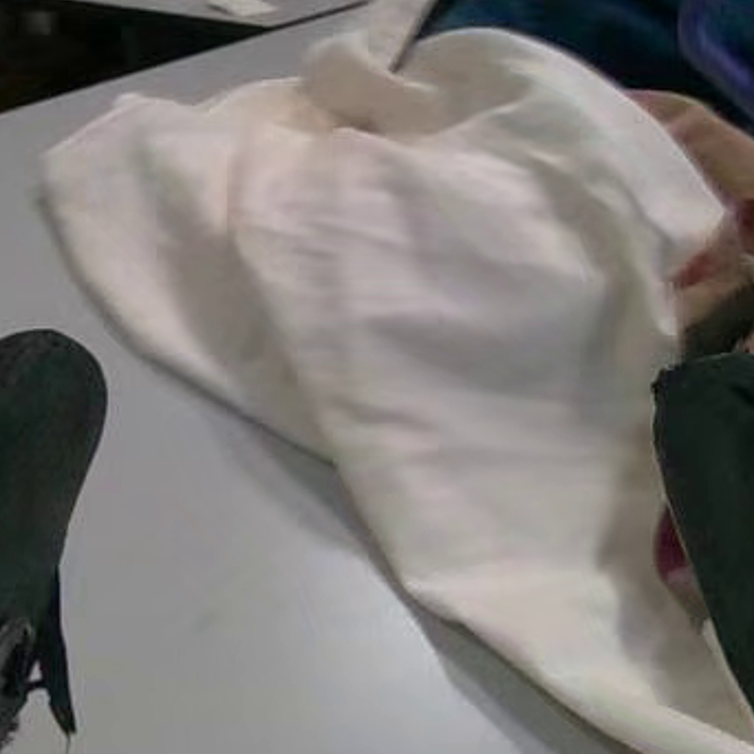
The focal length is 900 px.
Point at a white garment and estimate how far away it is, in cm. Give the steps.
Position in the image: (477, 274)
Opposite edges: (377, 544), (703, 178)
Size in the image = √((703 − 377)² + (544 − 178)²) = 490 px
Physical size ≈ 16.0 cm
Depth = focal length × physical size ÷ size in the image = 900 × 16.0 ÷ 490 = 29.4 cm
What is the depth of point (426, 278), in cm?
30.7
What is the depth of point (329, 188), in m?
0.36
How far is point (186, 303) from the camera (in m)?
0.40
